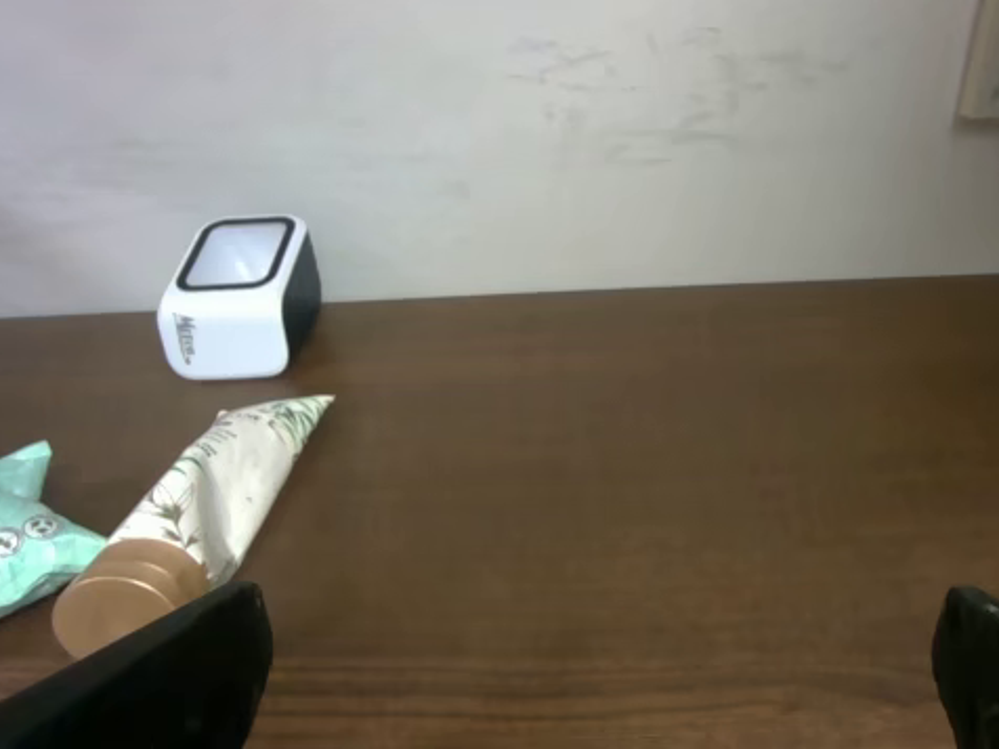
The gripper needs to line up with the teal packet; what side-to-side move does that take in millimeters? Just the number. Count right as positive.

-263

Teleop check — nudging the hand 80 millimeters forward, would it still be short of the white Pantene tube? Yes or no?

Yes

Tell me whether the jaws would still fall short of the teal packet once pushed 200 millimeters along their axis. Yes or no?

No

Where does the white Pantene tube sit, left or right, with respect to the gripper?

left

